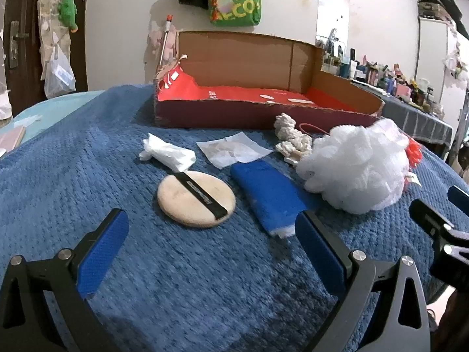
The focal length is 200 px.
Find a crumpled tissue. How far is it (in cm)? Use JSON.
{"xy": [168, 154], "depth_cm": 16.9}
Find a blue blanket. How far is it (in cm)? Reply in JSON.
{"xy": [49, 190], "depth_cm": 13.2}
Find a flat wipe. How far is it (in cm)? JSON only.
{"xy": [234, 149], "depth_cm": 19.1}
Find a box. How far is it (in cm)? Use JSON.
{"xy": [245, 114], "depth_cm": 24.1}
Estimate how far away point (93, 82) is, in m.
1.354
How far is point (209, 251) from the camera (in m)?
0.106
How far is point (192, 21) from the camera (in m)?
1.139
